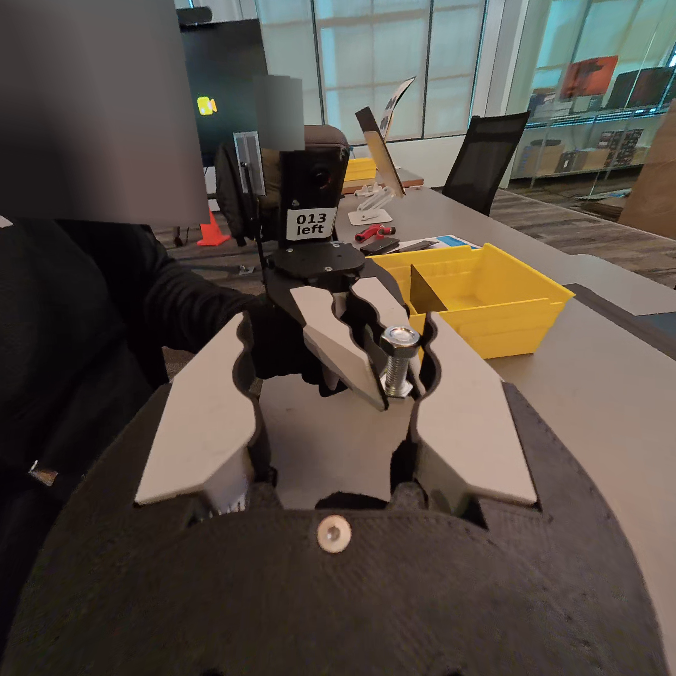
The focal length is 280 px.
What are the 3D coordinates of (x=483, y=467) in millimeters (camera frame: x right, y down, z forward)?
(33, 29, 64)

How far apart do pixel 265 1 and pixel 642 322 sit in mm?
5358

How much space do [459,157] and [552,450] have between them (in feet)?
6.52

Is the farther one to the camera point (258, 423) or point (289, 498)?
point (289, 498)

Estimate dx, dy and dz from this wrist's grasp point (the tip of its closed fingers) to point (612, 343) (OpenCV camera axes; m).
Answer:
(0.413, 0.024, 0.275)

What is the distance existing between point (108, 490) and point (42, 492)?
191 millimetres

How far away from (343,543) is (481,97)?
5.91 meters

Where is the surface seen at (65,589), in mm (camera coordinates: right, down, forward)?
(-44, 41, 46)

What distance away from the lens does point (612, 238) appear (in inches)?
100.02

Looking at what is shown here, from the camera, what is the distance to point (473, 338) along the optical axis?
387 millimetres

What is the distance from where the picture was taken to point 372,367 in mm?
146

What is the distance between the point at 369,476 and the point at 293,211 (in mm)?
260

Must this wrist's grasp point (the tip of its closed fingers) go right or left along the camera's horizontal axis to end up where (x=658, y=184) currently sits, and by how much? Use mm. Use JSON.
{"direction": "right", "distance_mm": 2749}

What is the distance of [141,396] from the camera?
279mm

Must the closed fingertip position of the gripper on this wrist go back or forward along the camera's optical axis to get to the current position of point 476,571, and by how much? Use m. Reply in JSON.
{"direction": "back", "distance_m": 0.107}

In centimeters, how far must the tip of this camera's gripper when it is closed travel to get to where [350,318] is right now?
6.5

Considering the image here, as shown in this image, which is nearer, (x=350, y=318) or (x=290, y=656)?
(x=290, y=656)

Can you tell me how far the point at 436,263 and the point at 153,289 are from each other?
0.45m

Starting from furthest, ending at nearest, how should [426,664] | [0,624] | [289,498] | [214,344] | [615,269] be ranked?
[615,269], [289,498], [0,624], [214,344], [426,664]

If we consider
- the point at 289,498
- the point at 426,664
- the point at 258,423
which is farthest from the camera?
the point at 289,498

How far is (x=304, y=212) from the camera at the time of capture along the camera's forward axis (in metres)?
0.21

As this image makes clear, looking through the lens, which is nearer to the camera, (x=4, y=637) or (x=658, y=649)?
(x=658, y=649)

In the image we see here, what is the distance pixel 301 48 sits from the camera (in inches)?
149.88

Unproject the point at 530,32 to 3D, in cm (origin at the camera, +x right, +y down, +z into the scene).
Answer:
(245.8, -391.4, 363.0)

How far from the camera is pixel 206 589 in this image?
4.3 cm

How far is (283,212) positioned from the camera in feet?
0.70

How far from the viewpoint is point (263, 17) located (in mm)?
3605
